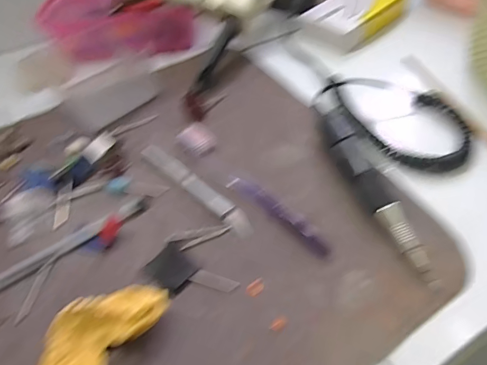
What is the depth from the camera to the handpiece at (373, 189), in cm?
35.1
